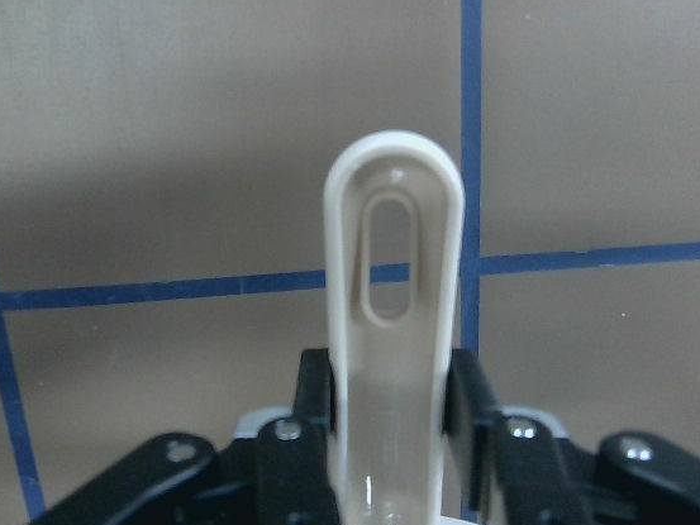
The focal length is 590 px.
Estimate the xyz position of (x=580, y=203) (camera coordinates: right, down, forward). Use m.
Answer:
(0.115, -0.030, 0.292)

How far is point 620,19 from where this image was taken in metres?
0.28

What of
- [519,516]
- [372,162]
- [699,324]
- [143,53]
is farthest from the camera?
[699,324]

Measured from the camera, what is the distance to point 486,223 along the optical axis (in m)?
0.29

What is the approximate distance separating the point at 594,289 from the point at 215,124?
0.21 meters

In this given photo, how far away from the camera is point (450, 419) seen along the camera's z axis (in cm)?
14.6

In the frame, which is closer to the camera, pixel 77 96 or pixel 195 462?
pixel 195 462

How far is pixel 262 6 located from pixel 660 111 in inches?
7.76

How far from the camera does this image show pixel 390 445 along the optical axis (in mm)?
167

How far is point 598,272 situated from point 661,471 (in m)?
0.22

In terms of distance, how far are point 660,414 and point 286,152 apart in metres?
0.24

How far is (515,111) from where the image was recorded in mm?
281

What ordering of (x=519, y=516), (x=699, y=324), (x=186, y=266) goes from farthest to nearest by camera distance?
1. (x=699, y=324)
2. (x=186, y=266)
3. (x=519, y=516)

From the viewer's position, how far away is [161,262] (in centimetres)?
28.1

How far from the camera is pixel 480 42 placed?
0.27 m

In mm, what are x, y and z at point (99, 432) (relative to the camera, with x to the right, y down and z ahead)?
(-126, 85, 295)

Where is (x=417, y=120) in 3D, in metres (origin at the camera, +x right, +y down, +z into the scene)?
(0.032, -0.068, 0.278)

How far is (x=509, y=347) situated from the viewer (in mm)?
306

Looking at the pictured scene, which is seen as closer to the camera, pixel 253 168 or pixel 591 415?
pixel 253 168

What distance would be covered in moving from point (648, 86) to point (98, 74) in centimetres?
26.0

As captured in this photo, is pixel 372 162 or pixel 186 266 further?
pixel 186 266

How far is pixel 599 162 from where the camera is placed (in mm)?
289

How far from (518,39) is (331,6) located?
3.51 inches
